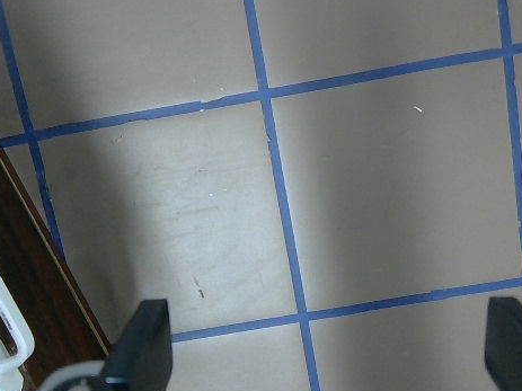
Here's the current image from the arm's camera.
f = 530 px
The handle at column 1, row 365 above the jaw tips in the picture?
no

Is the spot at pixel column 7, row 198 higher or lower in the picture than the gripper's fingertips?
higher

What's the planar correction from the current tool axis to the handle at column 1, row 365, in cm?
22.8 centimetres to the left and 14.2 centimetres down

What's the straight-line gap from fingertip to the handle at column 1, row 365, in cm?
around 33.3 centimetres

